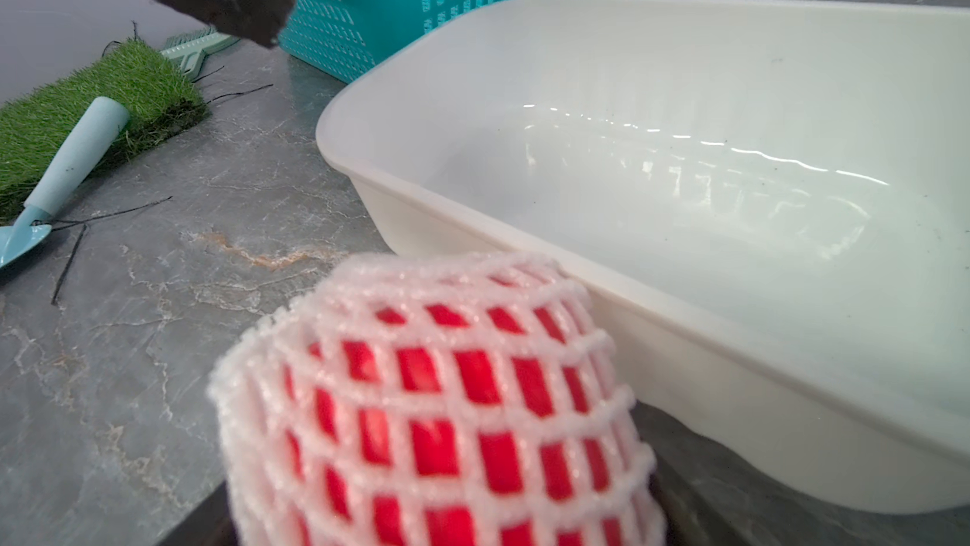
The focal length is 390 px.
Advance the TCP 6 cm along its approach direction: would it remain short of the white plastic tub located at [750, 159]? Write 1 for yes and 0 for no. 1
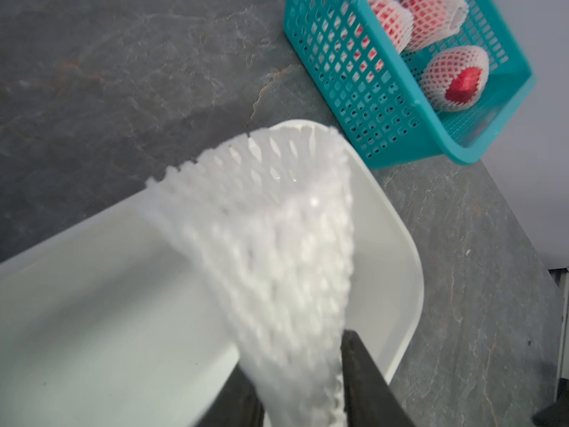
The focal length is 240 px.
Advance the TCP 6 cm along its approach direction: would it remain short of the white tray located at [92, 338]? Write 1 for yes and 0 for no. 0
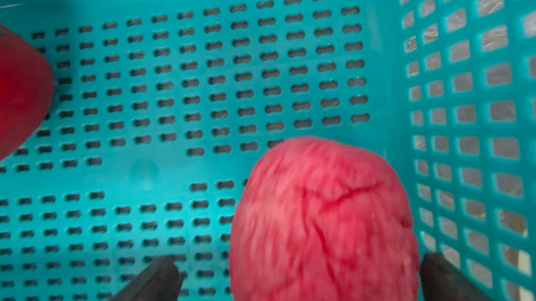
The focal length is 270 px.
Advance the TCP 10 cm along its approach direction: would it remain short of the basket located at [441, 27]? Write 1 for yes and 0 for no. 0
